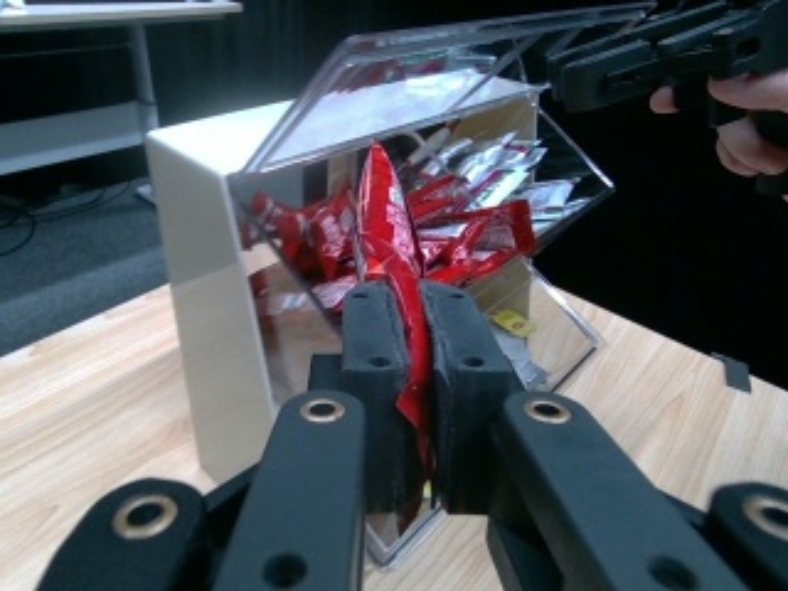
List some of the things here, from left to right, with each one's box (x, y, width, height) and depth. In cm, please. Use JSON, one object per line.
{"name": "white clear plastic bin", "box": [148, 5, 500, 475], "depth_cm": 25.0}
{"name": "yellow packet", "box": [490, 310, 47, 27], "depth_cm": 43.4}

